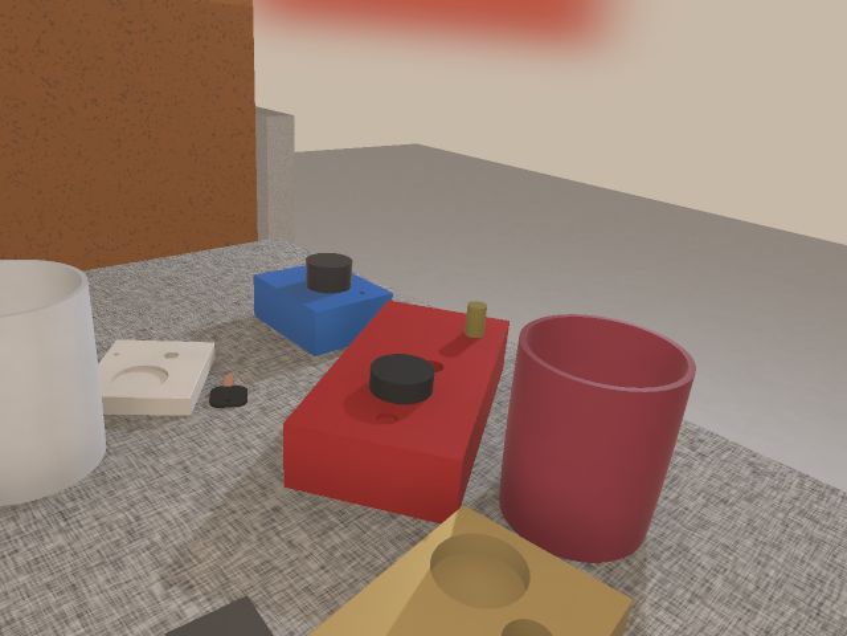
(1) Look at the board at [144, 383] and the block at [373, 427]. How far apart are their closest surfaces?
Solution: 0.10 m
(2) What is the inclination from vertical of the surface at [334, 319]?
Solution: 0°
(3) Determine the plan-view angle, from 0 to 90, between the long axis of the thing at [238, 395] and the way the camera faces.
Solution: 15°
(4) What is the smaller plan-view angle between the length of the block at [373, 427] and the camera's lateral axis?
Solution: 76°
